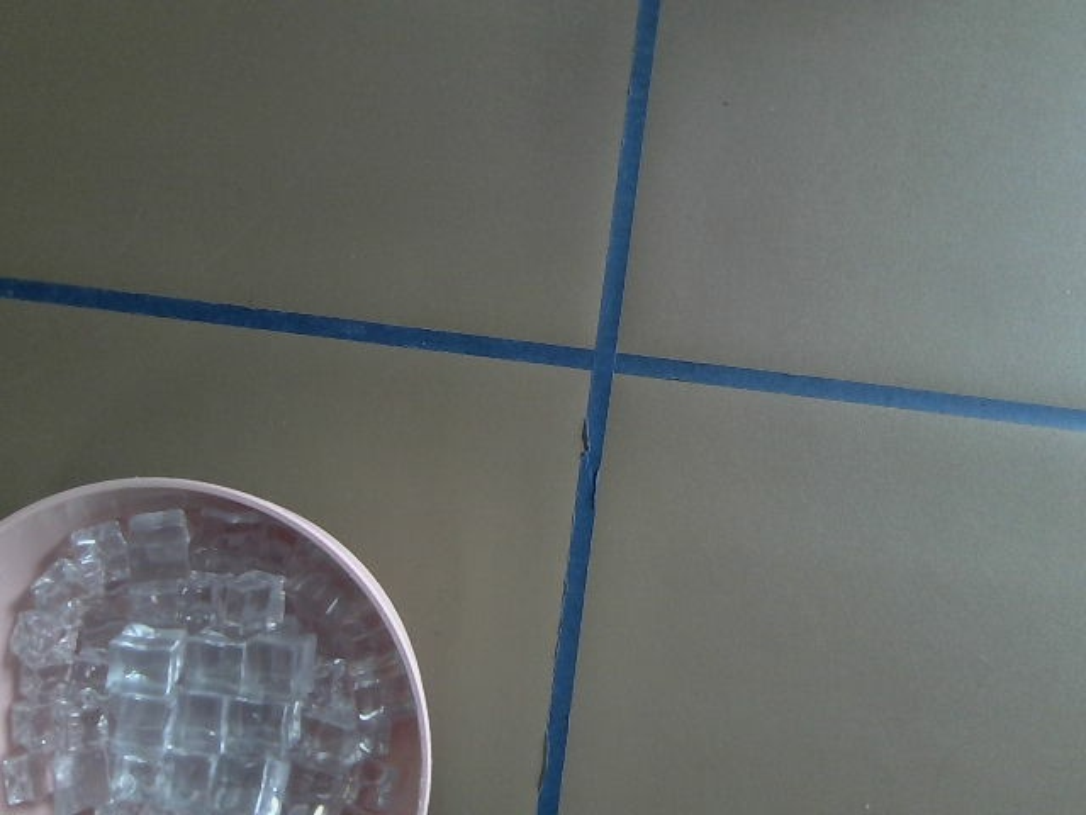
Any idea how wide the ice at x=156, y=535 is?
23 mm
